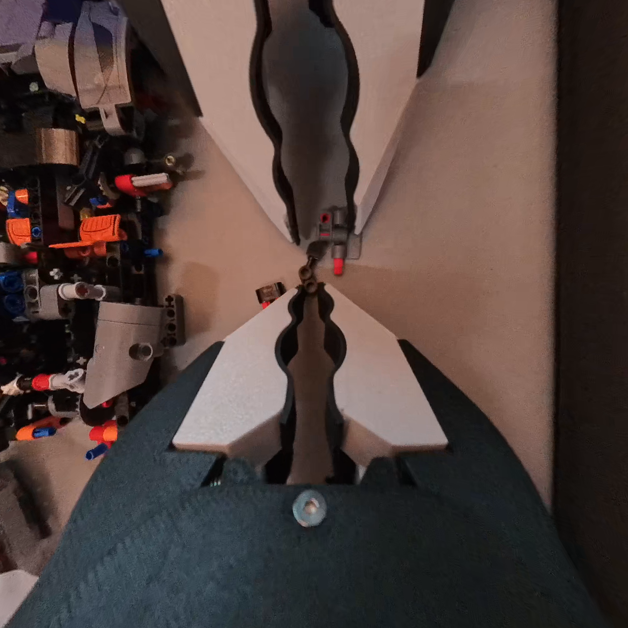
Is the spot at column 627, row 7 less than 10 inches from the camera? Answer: Yes.
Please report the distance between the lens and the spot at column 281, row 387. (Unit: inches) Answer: That's 3.0 inches.
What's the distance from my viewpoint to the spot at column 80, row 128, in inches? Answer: Somewhere near 5.2 inches.
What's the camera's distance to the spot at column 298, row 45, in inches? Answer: The spot at column 298, row 45 sits about 6.1 inches away.
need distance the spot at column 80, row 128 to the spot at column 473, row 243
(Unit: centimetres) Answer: Straight line: 20.2 centimetres.
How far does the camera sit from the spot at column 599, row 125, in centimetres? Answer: Estimated at 12.5 centimetres.
